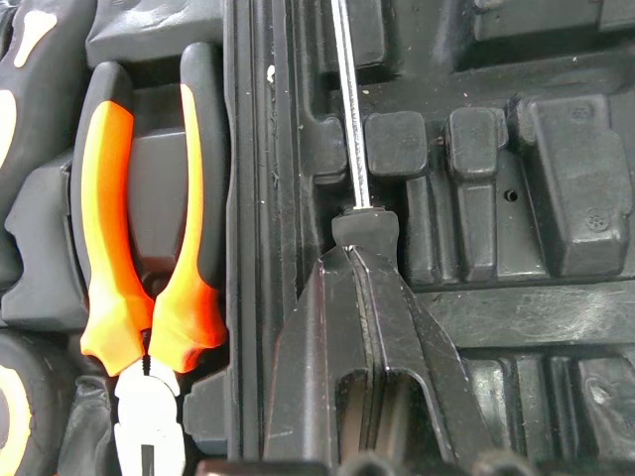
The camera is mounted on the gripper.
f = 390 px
[INFO] distance from camera to the spot at pixel x=19, y=156 (centimeters): 12.6
[INFO] true distance the spot at pixel x=19, y=156 to the spot at pixel x=599, y=220 (centimeters): 17.2
[INFO] the spot at pixel x=235, y=269 range from camera (centimeters): 10.4
[INFO] real distance the spot at pixel x=545, y=434 to the spot at pixel x=73, y=79 (centimeters): 18.0
[INFO] far object the spot at pixel x=545, y=434 vs the spot at pixel x=73, y=79: spot at pixel x=73, y=79
